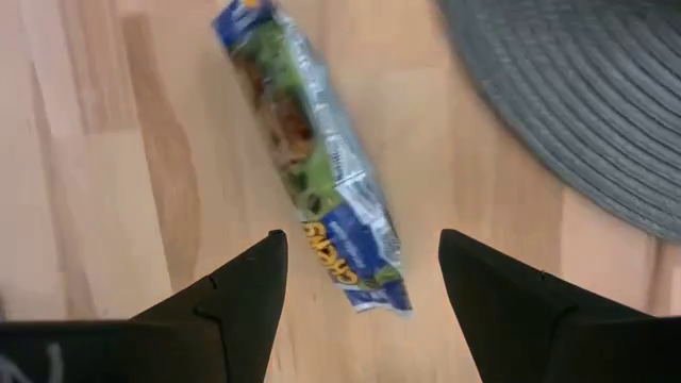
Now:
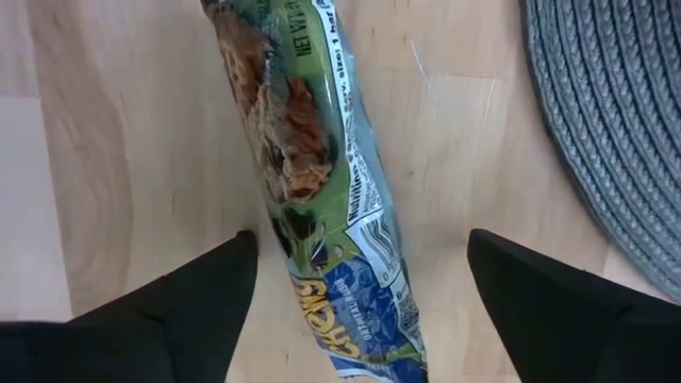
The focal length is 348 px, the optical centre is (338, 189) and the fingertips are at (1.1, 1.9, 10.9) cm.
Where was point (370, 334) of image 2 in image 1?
[363, 263]
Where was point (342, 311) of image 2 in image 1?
[339, 247]
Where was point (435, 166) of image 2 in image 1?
[402, 138]
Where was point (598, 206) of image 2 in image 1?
[543, 153]
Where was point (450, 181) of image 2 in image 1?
[416, 148]
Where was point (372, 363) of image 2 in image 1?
[371, 288]
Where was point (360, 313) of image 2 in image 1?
[353, 247]
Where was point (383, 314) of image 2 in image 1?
[371, 245]
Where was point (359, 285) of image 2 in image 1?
[348, 226]
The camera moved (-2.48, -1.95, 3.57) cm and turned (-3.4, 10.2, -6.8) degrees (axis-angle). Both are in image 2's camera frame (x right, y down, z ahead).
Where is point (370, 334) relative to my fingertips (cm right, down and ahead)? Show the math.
Match in image 1: (363, 263)
Lens distortion: small
With the camera's turn undone = (363, 263) rotated by (3.4, -10.2, 6.8) degrees = (293, 241)
Parallax in y = 241 − 334 = -93 px
Pixels from centre = 241 − 189 = 52 px
Depth = (focal length × move down − pixels from centre × move ahead) ÷ parallax = (348 × (-1.95) − 52 × 3.57) ÷ (-93) = (-678.6 − 185.64) ÷ (-93) = -864.24 ÷ (-93) = 9.3 cm
Right of the camera = (x − centre x) × depth ÷ focal length = (370 − 338) × 9.3 ÷ 348 = 0.9 cm
Down from the camera = (y − centre y) × depth ÷ focal length = (334 − 189) × 9.3 ÷ 348 = 3.9 cm
From the fingertips = (right, down, depth) − fingertips = (0.9, 3.9, 9.3) − (1.1, 1.9, 10.9) = (-0.2, 2.0, -1.6) cm
Would closing now pinch that exact spot? maybe
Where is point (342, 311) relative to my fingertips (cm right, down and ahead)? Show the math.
Match in image 1: (339, 247)
Lens distortion: small
With the camera's turn undone = (339, 247) rotated by (3.4, -10.2, 6.8) degrees = (271, 223)
Parallax in y = 223 − 311 = -88 px
Pixels from centre = 223 − 189 = 34 px
Depth = (focal length × move down − pixels from centre × move ahead) ÷ parallax = (348 × (-1.95) − 34 × 3.57) ÷ (-88) = (-678.6 − 121.38) ÷ (-88) = -799.98 ÷ (-88) = 9.1 cm
Right of the camera = (x − centre x) × depth ÷ focal length = (342 − 338) × 9.1 ÷ 348 = 0.1 cm
Down from the camera = (y − centre y) × depth ÷ focal length = (311 − 189) × 9.1 ÷ 348 = 3.2 cm
From the fingertips = (right, down, depth) − fingertips = (0.1, 3.2, 9.1) − (1.1, 1.9, 10.9) = (-1.0, 1.3, -1.8) cm
Would closing now pinch that exact spot? yes
